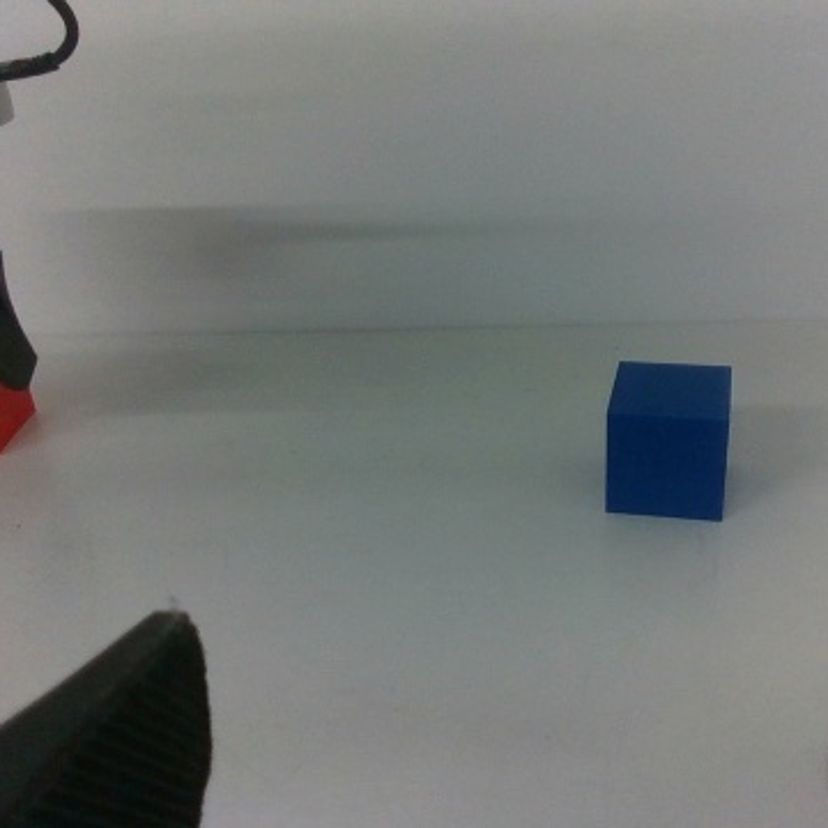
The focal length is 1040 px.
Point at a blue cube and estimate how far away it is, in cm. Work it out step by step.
Pixel: (668, 415)
Edge pixels: (664, 517), (671, 365)
Span in pixels = sqrt((671 - 664)^2 + (517 - 365)^2) = 152 px
Physical span ≈ 6.8 cm
Depth = focal length * physical span / span in pixels = 1040 * 6.8 / 152 = 46.5 cm
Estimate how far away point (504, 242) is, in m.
0.628
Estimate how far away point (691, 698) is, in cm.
35.7
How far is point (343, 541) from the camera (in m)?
0.447
